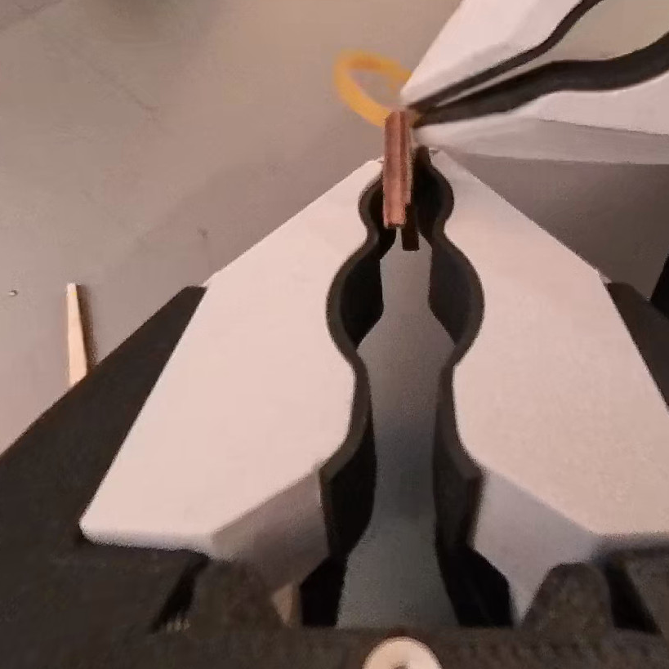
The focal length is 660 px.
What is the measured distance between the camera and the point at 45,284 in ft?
0.556

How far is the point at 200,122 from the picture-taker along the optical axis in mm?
176

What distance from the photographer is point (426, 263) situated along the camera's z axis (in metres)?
0.177

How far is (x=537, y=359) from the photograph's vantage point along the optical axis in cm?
8.2

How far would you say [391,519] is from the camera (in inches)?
6.75

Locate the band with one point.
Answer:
(364, 83)

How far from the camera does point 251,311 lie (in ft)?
0.303

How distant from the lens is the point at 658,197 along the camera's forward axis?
0.185 meters

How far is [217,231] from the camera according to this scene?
174 mm
